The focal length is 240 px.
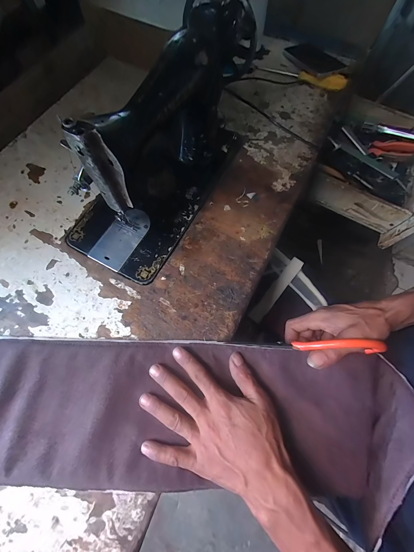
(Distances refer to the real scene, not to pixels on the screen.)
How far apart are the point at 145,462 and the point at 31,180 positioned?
0.51m

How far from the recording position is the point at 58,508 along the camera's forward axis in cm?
29.7

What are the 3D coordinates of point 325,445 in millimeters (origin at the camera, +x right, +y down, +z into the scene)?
(140, 196, 301)

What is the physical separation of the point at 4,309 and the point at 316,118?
0.70 metres

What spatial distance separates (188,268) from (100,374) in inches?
7.58

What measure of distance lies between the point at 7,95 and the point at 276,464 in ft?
2.77

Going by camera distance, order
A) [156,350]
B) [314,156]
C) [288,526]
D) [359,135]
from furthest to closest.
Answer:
[359,135], [314,156], [156,350], [288,526]

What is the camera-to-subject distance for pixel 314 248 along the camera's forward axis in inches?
47.26

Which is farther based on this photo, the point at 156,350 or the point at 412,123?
the point at 412,123

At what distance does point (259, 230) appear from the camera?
1.366 ft

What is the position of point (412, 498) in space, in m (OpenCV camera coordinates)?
(0.198, 0.212, 0.251)

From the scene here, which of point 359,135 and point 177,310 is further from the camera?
point 359,135

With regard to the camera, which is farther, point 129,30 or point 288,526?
point 129,30

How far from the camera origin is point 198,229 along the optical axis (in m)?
0.42

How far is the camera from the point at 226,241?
0.41 metres

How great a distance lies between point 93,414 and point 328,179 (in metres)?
0.63

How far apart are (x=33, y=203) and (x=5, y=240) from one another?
8.1 cm

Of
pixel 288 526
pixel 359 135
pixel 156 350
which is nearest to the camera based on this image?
pixel 288 526

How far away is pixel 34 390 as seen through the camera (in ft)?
1.07

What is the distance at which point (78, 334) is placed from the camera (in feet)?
1.18

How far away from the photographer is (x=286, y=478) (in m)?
0.26

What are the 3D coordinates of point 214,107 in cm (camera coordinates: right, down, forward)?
(1.3, -28.4, 37.7)

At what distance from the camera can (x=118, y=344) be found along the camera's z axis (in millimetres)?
346
